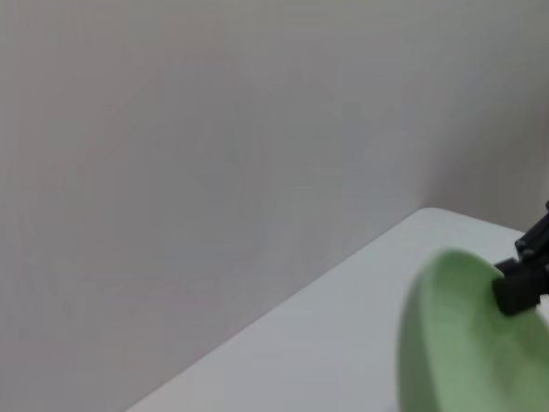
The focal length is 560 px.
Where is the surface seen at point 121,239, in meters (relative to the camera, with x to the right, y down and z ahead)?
(-0.101, 0.022, 0.375)

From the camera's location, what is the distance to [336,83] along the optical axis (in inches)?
19.37

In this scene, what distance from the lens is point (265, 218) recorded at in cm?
47.6

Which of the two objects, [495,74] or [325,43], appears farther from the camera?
[495,74]

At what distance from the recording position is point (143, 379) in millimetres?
426

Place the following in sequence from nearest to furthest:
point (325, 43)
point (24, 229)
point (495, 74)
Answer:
point (24, 229)
point (325, 43)
point (495, 74)

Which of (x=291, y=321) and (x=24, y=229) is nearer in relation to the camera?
(x=24, y=229)

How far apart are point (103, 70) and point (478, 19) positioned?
0.46 meters

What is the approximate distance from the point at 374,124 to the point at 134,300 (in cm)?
29.0

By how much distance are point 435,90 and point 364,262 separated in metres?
0.20

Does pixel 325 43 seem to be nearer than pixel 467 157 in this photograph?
Yes

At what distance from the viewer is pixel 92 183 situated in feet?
1.14

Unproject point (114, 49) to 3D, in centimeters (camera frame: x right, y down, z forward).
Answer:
(-9.4, -9.2, 33.4)

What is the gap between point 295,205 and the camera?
0.50 metres

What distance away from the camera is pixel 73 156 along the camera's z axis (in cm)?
33.4

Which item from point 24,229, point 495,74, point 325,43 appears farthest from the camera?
point 495,74

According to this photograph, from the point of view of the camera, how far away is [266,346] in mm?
474

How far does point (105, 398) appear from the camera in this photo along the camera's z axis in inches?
15.92

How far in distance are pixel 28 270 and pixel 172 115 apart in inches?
5.17

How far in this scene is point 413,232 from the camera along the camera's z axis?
64.6 centimetres

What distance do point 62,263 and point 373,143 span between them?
0.33 meters

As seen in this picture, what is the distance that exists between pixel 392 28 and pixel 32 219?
361 millimetres

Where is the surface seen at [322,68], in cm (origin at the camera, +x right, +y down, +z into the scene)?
(4.0, -11.5, 47.3)
